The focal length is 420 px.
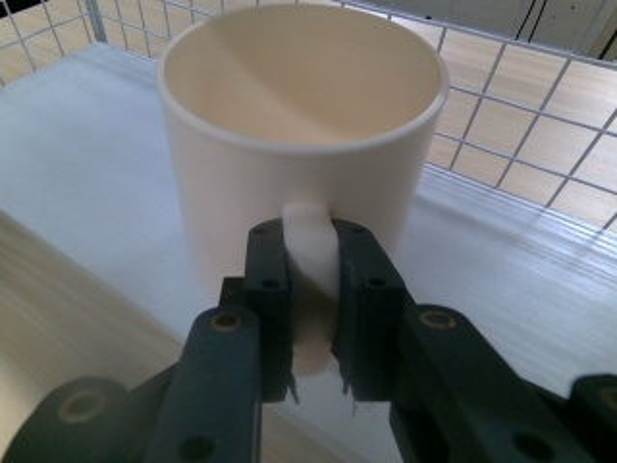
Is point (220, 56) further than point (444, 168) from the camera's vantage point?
No

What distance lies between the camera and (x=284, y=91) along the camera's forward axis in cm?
18.7

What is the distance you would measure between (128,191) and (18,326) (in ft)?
0.27

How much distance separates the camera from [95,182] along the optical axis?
21.5 cm

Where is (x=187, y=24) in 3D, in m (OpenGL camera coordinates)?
(-0.111, 0.191, -0.375)

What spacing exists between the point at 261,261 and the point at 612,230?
22.0cm

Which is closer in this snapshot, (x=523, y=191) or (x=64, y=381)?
(x=64, y=381)

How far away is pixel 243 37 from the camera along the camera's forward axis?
165 mm

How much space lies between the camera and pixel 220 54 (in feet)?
0.54

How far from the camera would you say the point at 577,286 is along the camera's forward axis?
19.1 cm

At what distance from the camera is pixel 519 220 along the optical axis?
0.21 metres

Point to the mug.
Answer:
(299,145)

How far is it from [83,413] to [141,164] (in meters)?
0.19

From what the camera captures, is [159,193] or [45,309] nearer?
[45,309]

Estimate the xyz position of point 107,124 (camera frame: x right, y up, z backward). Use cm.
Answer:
(-12.5, 6.7, -24.9)

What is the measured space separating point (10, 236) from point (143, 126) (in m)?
0.10

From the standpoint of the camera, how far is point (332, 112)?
192 millimetres

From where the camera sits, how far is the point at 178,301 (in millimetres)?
171
